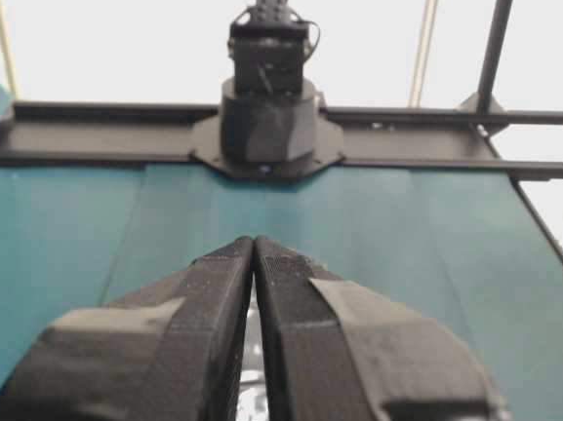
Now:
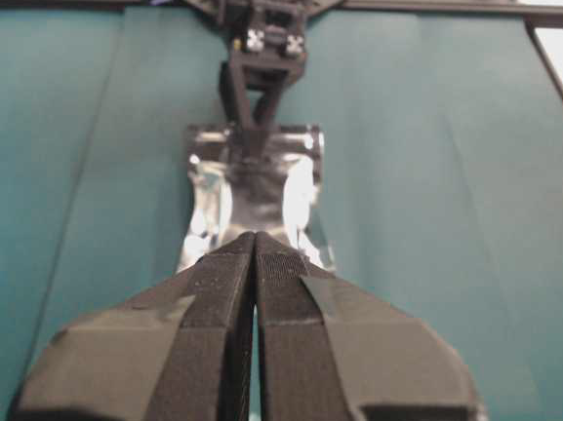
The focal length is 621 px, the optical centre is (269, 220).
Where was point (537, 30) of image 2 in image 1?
[521, 184]
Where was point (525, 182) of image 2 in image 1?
[518, 315]
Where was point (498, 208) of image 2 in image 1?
[494, 338]
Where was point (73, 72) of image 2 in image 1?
[97, 219]
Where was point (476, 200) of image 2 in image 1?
[473, 331]
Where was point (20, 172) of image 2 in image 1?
[42, 305]
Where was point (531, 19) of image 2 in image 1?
[515, 174]
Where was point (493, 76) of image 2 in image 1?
[482, 222]
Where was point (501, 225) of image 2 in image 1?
[498, 354]
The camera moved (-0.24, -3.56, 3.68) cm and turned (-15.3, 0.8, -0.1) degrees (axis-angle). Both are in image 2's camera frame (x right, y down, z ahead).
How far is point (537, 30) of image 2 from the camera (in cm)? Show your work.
Same point in image 1: (521, 184)
Lens distortion: small
Without the rotation = (521, 184) rotated by (15.3, -0.8, 0.1) degrees = (524, 12)
Parallax in y = 12 − 30 = -18 px
Pixels from centre = 12 − 220 = -208 px
Depth = (focal length × move down − pixels from centre × move ahead) / parallax = (621 × (-3.56) − (-208) × 3.68) / (-18) = (-2210.76 − (-765.44)) / (-18) = -1445.32 / (-18) = 80.3 cm
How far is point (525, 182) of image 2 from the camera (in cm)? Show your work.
Same point in image 1: (518, 315)
Lens distortion: small
Without the rotation = (518, 315) rotated by (15.3, -0.8, 0.1) degrees = (507, 148)
Parallax in y = 148 − 182 = -34 px
Pixels from centre = 148 − 220 = -72 px
Depth = (focal length × move down − pixels from centre × move ahead) / parallax = (621 × (-3.56) − (-72) × 3.68) / (-34) = (-2210.76 − (-264.96)) / (-34) = -1945.8 / (-34) = 57.2 cm
